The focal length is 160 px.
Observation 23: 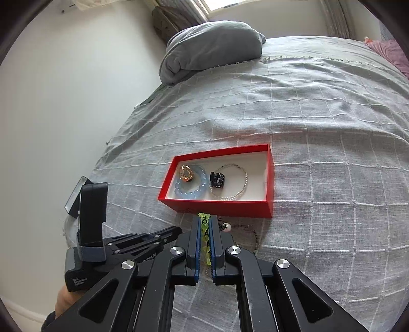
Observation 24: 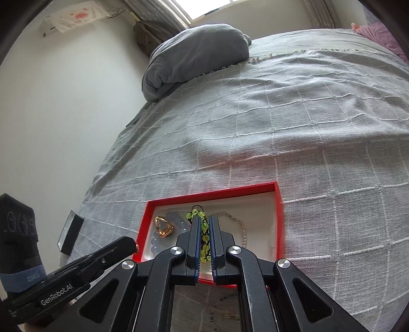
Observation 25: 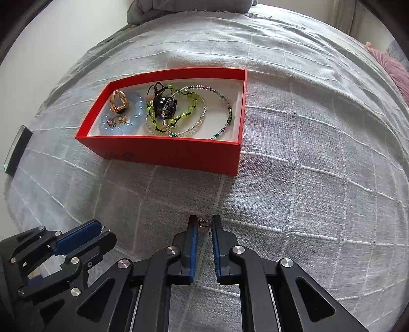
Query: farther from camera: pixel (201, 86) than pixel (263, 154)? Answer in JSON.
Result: {"value": false}
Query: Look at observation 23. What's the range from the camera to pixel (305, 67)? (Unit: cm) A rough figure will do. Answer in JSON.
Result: {"value_cm": 38}
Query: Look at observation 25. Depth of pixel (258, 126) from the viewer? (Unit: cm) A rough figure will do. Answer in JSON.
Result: {"value_cm": 17}
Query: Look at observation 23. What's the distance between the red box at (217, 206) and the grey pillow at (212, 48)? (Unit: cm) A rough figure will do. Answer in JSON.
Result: {"value_cm": 74}
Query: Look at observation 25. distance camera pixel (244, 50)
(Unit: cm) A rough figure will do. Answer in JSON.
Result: {"value_cm": 22}
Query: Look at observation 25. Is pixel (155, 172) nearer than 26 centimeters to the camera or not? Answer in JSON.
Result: {"value": true}
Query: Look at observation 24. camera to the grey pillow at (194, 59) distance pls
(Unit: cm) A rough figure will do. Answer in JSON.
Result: {"value_cm": 53}
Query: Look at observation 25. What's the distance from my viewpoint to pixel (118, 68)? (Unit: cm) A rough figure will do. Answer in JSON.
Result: {"value_cm": 26}
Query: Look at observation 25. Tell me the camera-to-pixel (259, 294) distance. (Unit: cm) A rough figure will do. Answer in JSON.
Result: {"value_cm": 5}
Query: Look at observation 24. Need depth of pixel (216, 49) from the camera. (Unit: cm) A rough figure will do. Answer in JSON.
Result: {"value_cm": 49}
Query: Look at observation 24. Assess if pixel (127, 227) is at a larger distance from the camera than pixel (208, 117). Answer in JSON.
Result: {"value": false}
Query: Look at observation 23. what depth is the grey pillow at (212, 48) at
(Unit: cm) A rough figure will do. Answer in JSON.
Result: {"value_cm": 56}
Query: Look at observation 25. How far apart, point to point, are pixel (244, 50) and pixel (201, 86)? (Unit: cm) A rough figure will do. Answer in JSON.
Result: {"value_cm": 20}
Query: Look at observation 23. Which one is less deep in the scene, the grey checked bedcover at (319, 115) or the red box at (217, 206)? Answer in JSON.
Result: {"value": "red box"}
